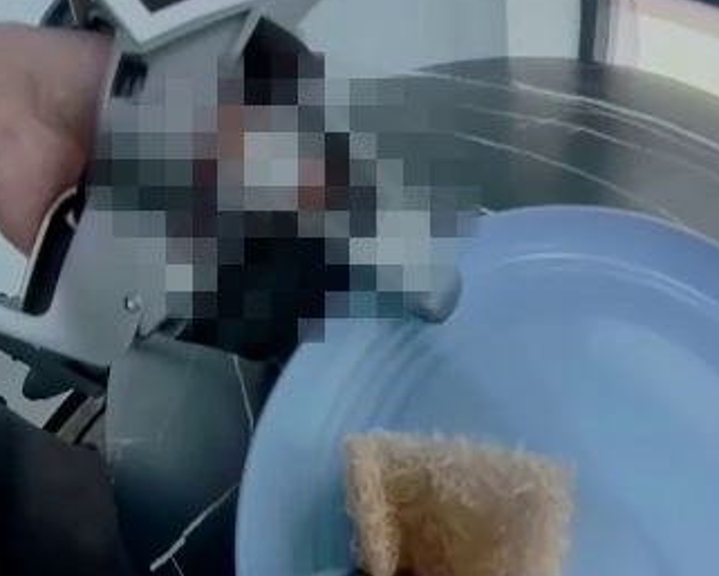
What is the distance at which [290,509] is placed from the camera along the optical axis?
0.317ft

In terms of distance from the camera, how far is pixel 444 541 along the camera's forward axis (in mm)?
83

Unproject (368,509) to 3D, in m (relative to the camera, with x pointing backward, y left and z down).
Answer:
(-0.088, -0.002, 0.067)

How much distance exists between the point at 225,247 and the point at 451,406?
103 millimetres

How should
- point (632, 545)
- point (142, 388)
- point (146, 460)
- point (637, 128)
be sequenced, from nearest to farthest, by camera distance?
1. point (632, 545)
2. point (146, 460)
3. point (142, 388)
4. point (637, 128)

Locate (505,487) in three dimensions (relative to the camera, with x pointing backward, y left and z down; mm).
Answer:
(-87, -46, 60)

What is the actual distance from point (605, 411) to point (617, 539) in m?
0.05

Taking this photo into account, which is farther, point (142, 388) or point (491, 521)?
point (142, 388)

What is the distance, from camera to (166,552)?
0.385 feet

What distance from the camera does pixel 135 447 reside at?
0.17 metres

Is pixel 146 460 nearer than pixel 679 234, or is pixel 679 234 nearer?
pixel 679 234

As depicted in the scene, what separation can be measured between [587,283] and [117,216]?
0.19 meters

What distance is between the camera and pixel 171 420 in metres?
0.17

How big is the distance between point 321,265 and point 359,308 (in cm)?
3.0

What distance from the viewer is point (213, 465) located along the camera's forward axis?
14.5 cm

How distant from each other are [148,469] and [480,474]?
0.17 m

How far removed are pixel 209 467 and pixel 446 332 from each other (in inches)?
5.30

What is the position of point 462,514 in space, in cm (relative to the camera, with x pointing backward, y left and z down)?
(-8.5, -3.2, 6.9)

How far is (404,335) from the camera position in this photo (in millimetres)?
151

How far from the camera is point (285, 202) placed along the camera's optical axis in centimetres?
10.4

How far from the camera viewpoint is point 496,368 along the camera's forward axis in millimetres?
137

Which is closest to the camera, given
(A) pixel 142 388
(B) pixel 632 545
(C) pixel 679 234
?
(B) pixel 632 545

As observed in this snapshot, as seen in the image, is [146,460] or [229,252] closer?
[229,252]
